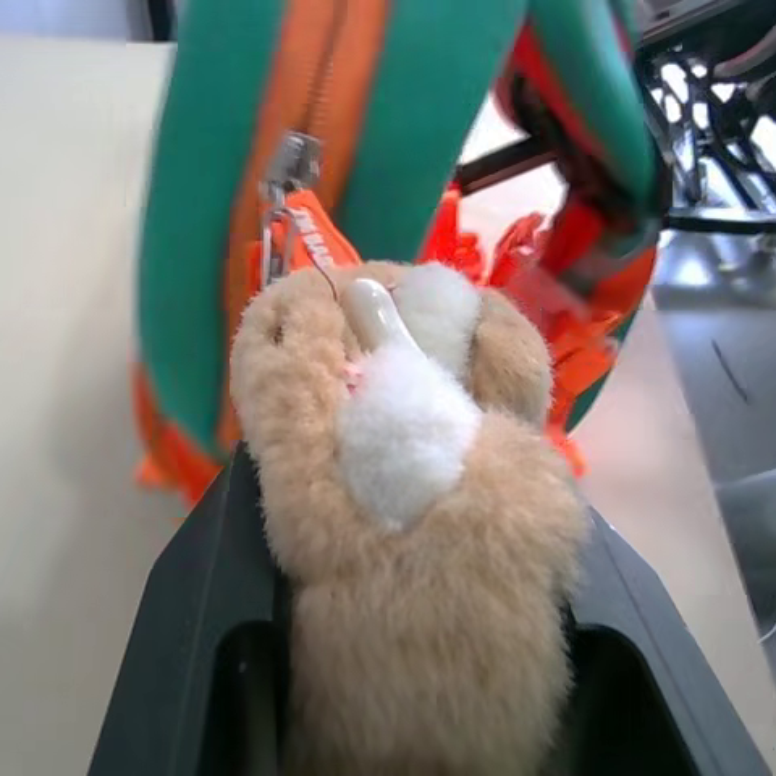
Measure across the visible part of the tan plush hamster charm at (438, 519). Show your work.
Physical span ≈ 3.1 cm
Endpoints: (270, 543), (578, 500)
Span in the image = sqrt((578 - 270)^2 + (543 - 500)^2) = 311 px
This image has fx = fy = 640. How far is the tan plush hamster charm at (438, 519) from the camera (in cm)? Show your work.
Distance from the camera = focal length * physical span / span in the image = 640 * 3.1 / 311 = 6.4 cm
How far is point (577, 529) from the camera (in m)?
0.062
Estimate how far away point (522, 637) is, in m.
0.055
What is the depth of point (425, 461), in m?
0.061
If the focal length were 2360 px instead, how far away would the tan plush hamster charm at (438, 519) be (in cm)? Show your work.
Distance from the camera = focal length * physical span / span in the image = 2360 * 3.1 / 311 = 23.5 cm
